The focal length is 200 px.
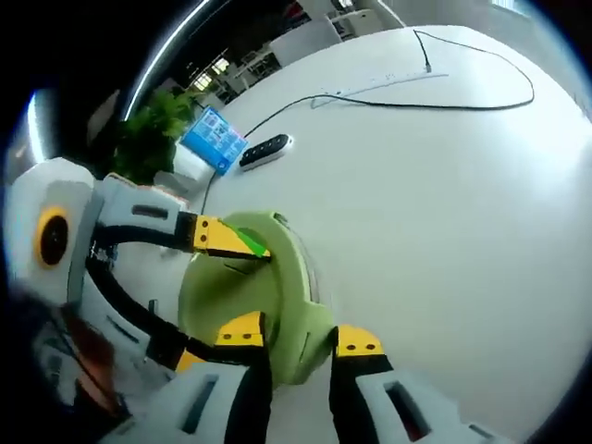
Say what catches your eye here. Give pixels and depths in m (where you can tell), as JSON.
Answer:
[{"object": "blue card", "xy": [215, 139], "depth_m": 0.361}, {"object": "white table", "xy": [435, 203], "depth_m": 0.156}, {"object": "black cable", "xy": [481, 108]}, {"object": "round green lid", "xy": [231, 291], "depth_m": 0.150}, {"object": "green plant", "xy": [157, 134], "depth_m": 0.342}]

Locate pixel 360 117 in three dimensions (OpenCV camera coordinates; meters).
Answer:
(0.085, -0.171, 0.264)

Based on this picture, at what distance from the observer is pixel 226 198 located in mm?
360

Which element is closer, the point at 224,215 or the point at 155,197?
the point at 155,197

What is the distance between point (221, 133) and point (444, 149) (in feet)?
1.354

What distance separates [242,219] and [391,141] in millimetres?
200

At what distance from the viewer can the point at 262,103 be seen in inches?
21.57

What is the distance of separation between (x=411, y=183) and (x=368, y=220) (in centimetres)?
6.1

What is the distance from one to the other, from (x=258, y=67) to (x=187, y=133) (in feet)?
13.247

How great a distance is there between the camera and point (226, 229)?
12.1 centimetres

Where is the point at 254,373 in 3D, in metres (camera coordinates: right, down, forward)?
(-0.019, 0.055, 0.057)

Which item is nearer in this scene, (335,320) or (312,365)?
(312,365)

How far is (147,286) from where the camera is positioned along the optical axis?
18.44 inches

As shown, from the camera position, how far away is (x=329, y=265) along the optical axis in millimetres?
189

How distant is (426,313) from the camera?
0.405 feet

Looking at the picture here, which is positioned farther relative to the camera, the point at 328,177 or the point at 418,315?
the point at 328,177

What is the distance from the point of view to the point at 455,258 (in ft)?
0.418

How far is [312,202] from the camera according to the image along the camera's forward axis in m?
0.238
